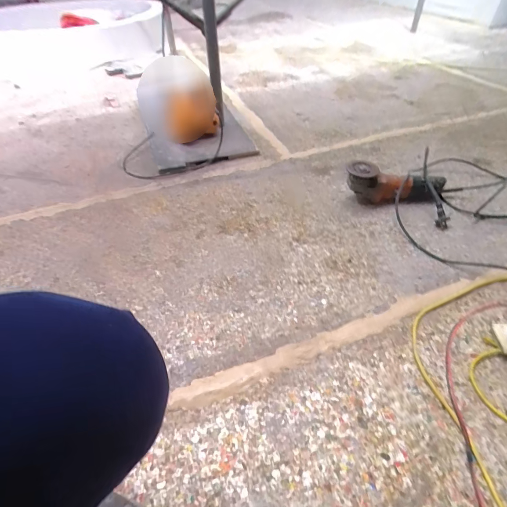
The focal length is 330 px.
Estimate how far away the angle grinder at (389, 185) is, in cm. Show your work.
Edge pixels: (346, 170), (442, 190)
Physical size ~ 27.4 cm
Size in the image = sqrt((442 - 346)**2 + (190 - 170)**2) = 98 px
Depth = focal length * physical size / size in the image = 330 * 27.4 / 98 = 92.3 cm
